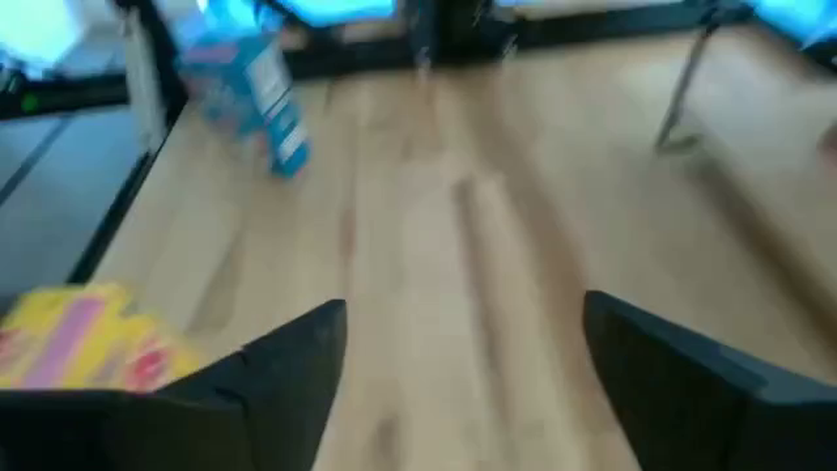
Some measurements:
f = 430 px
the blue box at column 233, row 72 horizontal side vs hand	left
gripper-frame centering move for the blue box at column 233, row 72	left 6.5 in, up 2.4 in
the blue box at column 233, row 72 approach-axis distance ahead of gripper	10.6 in
